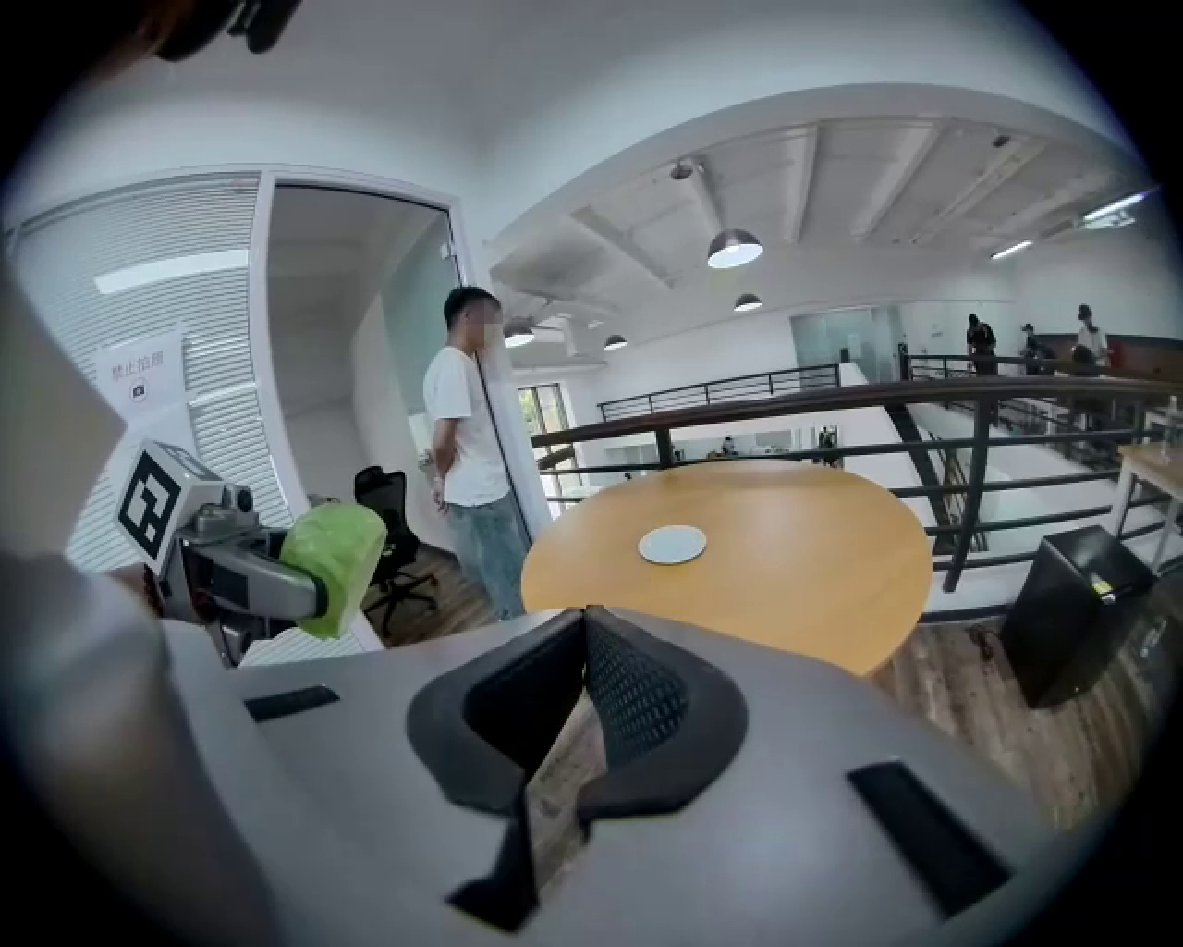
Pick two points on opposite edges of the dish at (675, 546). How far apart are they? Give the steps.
Physical size ≈ 15.6 cm
Edges: (638, 545), (705, 545)
Size in pixels = 705 - 638 = 67 px
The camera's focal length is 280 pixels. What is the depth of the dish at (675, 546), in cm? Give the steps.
Distance = focal length * physical size / size in pixels = 280 * 15.6 / 67 = 65.2 cm
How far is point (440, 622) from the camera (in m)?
1.635
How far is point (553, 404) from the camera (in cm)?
687.7
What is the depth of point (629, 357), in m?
7.275
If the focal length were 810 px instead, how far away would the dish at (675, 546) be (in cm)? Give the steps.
Distance = focal length * physical size / size in pixels = 810 * 15.6 / 67 = 188.6 cm
